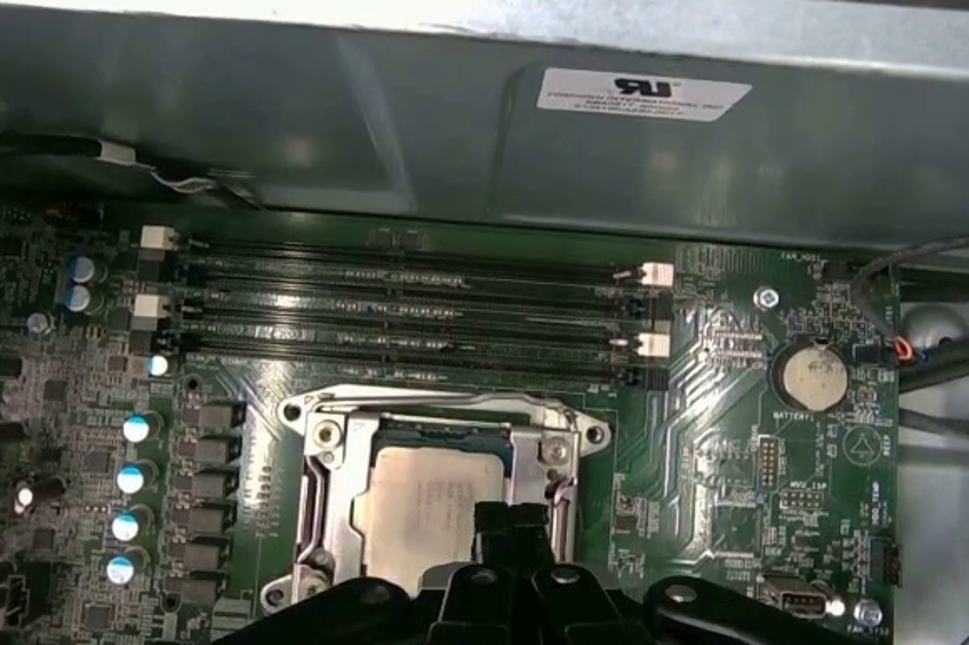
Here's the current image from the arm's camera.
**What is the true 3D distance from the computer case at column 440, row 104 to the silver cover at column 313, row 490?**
Best guess: 13.3 centimetres.

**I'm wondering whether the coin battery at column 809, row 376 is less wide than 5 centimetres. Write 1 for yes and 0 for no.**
1

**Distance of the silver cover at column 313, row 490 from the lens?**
19.8 centimetres from the camera.

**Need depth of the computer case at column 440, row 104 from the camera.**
About 11.2 centimetres from the camera.

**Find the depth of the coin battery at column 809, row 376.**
20.2 centimetres, roughly.

